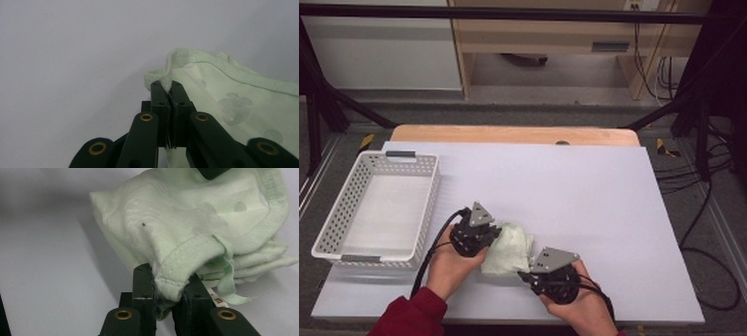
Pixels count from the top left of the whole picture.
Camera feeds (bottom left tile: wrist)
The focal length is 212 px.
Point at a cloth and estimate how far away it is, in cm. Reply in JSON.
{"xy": [190, 213], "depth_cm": 11.7}
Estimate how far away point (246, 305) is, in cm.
14.2
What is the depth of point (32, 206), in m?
0.192
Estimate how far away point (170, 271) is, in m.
0.087
